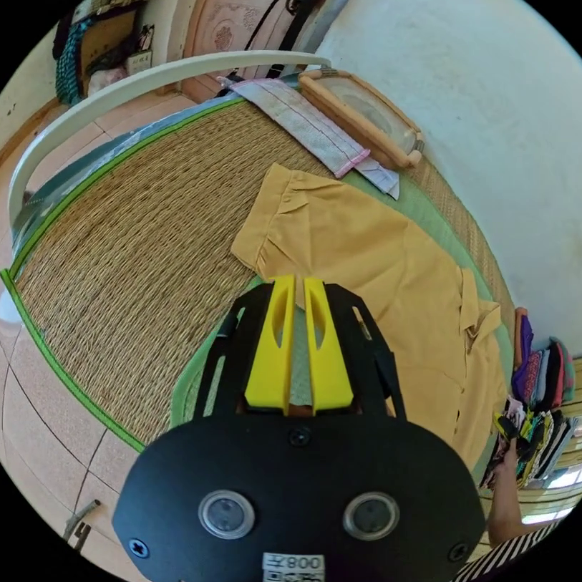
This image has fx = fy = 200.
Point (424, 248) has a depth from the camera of 16.8 in.
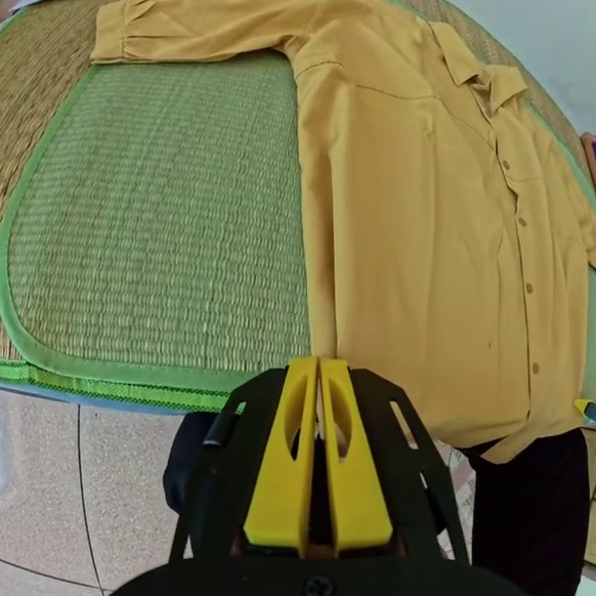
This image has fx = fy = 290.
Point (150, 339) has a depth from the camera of 8.2 in.
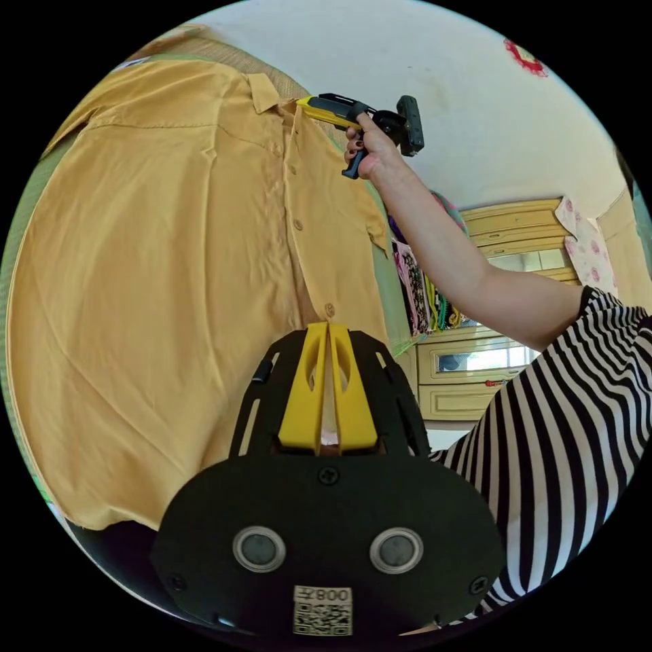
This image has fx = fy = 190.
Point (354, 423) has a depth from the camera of 2.7 in.
